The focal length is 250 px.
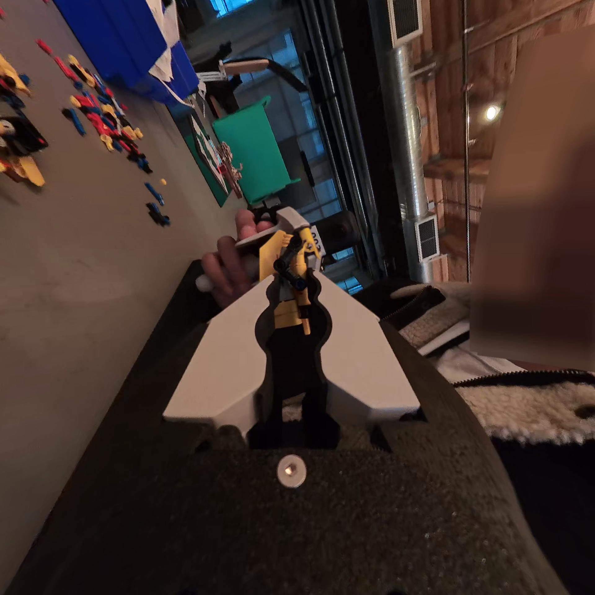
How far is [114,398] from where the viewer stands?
176 millimetres

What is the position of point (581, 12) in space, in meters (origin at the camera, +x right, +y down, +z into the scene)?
(2.098, -2.101, 1.842)

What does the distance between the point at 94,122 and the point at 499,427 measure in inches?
20.08

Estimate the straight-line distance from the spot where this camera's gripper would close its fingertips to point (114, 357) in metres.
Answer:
0.15

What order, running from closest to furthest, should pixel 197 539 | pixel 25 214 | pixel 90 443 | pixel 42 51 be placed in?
1. pixel 197 539
2. pixel 90 443
3. pixel 25 214
4. pixel 42 51

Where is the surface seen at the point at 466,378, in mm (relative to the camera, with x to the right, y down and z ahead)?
(184, 88, 272)

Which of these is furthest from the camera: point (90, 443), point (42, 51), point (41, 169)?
point (42, 51)

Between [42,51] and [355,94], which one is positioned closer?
[42,51]

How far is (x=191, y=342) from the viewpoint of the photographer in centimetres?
8.5

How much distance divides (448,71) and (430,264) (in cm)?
253.0

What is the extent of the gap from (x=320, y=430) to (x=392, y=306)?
21.4 centimetres

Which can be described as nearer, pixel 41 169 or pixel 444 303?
pixel 41 169

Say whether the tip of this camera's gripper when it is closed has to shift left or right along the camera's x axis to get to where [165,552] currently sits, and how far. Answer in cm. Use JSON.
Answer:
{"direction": "left", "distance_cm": 2.1}

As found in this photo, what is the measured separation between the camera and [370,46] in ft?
13.07

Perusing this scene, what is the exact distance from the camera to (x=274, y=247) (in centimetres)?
15.8

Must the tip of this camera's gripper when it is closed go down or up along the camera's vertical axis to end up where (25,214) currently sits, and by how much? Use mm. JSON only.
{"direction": "up", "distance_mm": 41}

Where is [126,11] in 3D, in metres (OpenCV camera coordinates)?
(-0.208, -0.348, 0.303)

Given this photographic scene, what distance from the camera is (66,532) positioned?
0.04 m

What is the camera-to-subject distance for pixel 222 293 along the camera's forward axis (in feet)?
0.88

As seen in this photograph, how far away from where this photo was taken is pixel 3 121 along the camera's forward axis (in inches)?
5.82

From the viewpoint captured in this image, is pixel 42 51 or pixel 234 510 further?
pixel 42 51

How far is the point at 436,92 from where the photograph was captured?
3.45 meters

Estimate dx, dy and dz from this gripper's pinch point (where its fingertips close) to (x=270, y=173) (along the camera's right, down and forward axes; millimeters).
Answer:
(-142, -629, 1141)

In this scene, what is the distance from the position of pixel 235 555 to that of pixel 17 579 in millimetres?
132

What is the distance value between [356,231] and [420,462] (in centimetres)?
27.8

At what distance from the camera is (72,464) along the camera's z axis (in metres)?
0.14

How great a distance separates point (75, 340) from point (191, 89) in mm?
560
